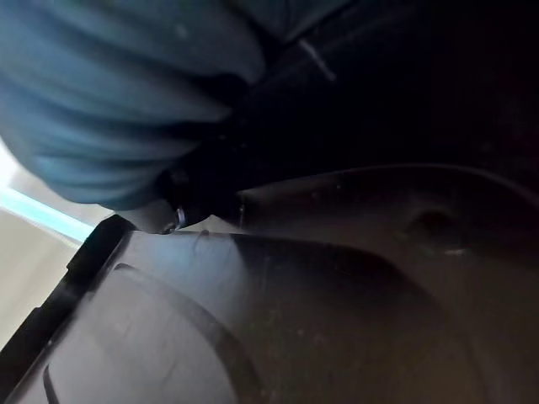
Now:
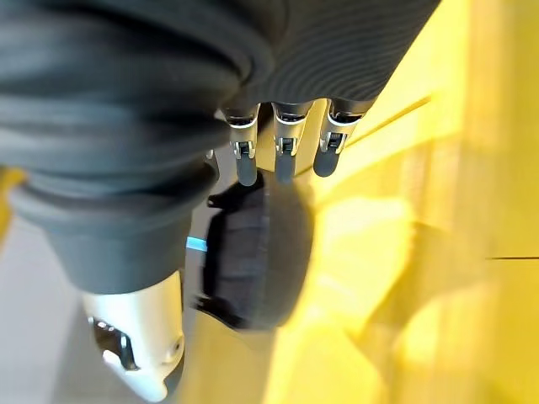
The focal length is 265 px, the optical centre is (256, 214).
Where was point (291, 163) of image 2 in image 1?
moved
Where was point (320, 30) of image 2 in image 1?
moved
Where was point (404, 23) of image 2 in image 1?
moved
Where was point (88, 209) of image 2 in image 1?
moved
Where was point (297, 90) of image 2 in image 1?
moved
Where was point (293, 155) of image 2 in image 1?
moved
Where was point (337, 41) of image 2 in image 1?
moved
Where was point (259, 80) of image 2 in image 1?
moved
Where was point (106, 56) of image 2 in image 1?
moved
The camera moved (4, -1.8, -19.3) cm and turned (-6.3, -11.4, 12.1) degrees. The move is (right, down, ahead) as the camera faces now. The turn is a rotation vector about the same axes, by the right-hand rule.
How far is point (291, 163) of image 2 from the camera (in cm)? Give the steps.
In image 1: it moved, so can't triangulate
Depth ~ 18.5 cm
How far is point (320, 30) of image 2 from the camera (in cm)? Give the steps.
In image 1: it moved, so can't triangulate
Depth ~ 6.5 cm
